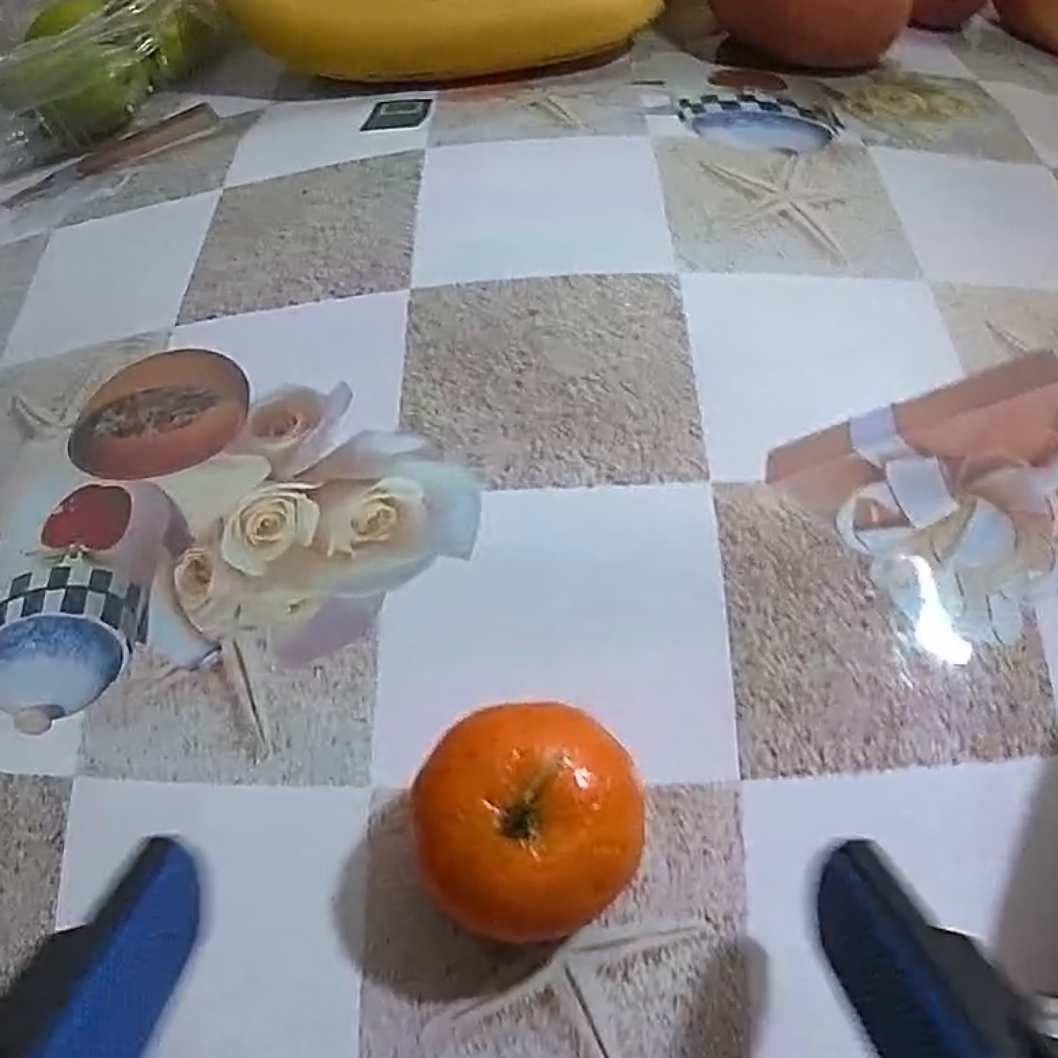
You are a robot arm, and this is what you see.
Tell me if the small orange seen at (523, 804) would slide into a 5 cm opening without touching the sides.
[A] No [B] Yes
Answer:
B
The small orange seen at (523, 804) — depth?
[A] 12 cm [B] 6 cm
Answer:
A
